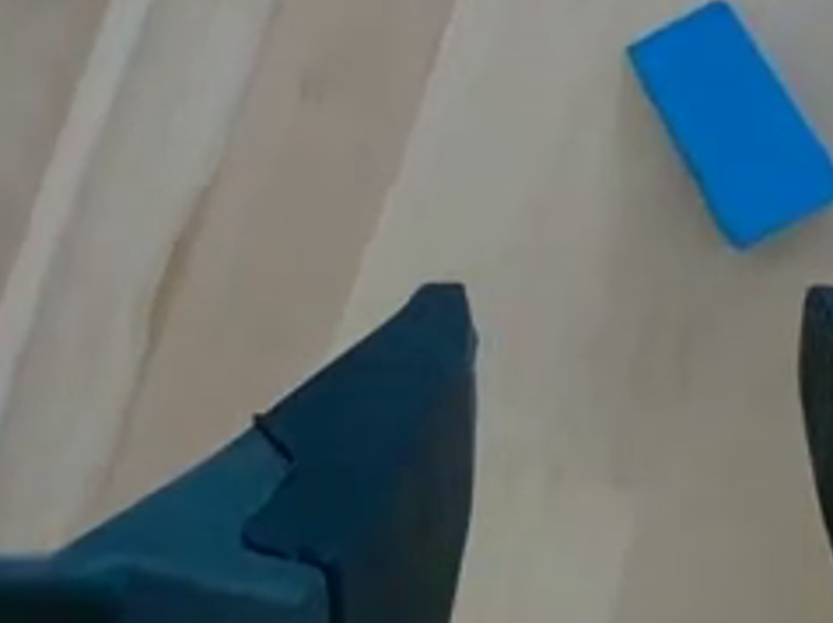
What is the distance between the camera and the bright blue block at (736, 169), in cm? 29.2 cm
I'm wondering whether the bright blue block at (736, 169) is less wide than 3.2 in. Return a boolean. true
